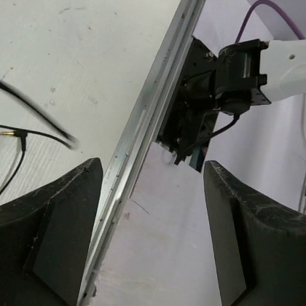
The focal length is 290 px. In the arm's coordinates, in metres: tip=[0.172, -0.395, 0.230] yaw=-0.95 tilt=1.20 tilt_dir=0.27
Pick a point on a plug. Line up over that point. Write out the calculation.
Plug: pixel (6, 133)
Going straight down, the gripper lands at: (30, 175)
Gap right in the picture: about -0.027 m
Gap up in the picture: about 0.044 m
Picture right, in the arm's axes = (cos(yaw), sin(yaw)) = (cos(-0.95), sin(-0.95)) = (0.582, -0.813)
Picture up, in the arm's axes = (-sin(yaw), cos(yaw)) = (0.813, 0.582)
Move = gap right * picture right + gap up * picture up = -0.027 * (0.582, -0.813) + 0.044 * (0.813, 0.582) = (0.020, 0.048) m
New position = tip + move = (0.172, -0.395) + (0.020, 0.048) = (0.192, -0.347) m
Distance to move = sqrt(0.020^2 + 0.048^2) = 0.052 m
Lined up before the move (within 0.02 m)? 0.052 >= 0.02, so no
